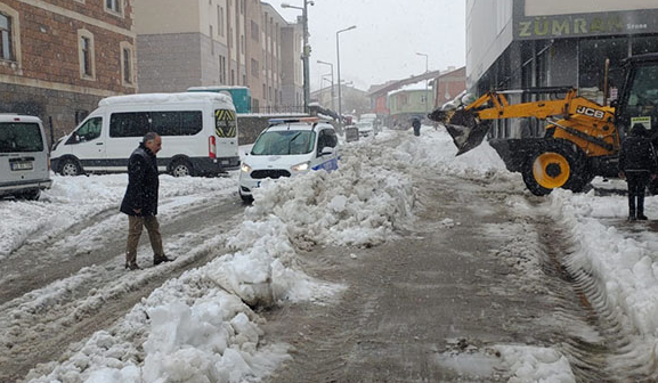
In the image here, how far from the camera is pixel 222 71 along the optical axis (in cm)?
4884

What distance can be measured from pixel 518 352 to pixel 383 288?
7.34 feet

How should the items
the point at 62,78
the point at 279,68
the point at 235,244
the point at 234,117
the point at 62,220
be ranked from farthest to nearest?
the point at 279,68, the point at 62,78, the point at 234,117, the point at 62,220, the point at 235,244

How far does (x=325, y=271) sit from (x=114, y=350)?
3390 mm

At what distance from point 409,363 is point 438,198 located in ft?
31.9

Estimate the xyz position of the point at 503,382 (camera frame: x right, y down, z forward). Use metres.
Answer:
(1.15, 1.26, 4.45)

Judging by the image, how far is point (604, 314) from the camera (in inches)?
238

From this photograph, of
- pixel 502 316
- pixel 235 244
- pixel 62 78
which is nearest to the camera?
pixel 502 316

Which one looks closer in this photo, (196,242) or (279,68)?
(196,242)

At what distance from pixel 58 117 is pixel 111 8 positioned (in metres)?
7.40

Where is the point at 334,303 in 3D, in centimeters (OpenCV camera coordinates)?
(5, 110, 641)

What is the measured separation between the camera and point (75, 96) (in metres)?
27.3

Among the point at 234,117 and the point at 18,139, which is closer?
the point at 18,139

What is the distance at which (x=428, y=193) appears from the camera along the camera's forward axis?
15390 millimetres

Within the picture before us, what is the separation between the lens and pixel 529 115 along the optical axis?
49.5ft

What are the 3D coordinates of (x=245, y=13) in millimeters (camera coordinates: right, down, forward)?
(-7338, -15714, 56768)

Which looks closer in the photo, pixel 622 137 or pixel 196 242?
pixel 196 242

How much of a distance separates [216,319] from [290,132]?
403 inches

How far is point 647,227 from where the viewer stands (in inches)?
382

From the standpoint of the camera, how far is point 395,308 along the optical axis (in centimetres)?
625

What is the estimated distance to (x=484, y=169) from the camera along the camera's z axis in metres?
19.6

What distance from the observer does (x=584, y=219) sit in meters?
10.4

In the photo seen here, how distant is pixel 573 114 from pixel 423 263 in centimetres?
751
